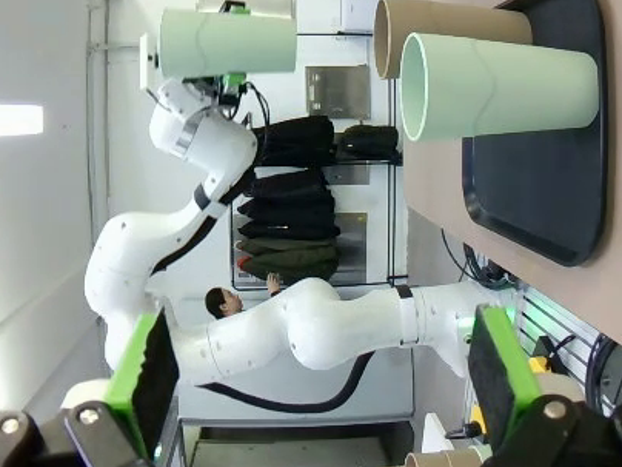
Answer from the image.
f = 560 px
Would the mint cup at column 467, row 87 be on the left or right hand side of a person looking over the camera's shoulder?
right

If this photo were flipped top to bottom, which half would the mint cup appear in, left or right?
right

